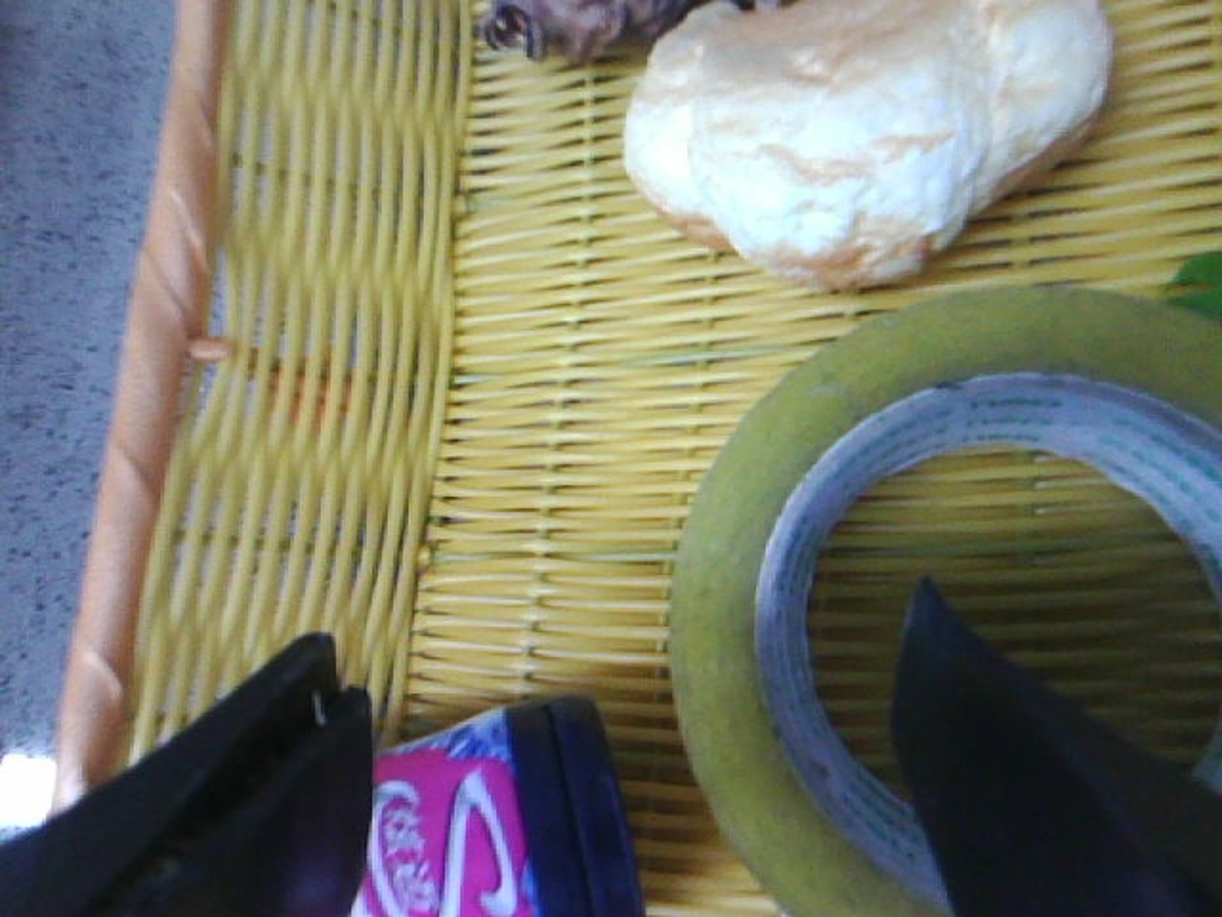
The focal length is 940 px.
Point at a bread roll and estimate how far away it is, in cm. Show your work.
Pixel: (825, 138)
Edges: (625, 145), (1072, 145)
Size in pixels = 1072 − 625 = 447 px
Real size ≈ 8.8 cm
Depth = focal length × real size ÷ size in pixels = 940 × 8.8 ÷ 447 = 18.5 cm
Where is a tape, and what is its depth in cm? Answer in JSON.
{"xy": [1104, 381], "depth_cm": 14.8}
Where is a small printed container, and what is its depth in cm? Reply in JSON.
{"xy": [499, 810], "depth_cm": 16.3}
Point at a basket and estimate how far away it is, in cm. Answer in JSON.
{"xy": [434, 381], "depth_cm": 24.1}
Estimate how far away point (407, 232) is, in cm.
24.2
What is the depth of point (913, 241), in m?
0.177
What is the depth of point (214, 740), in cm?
8.8
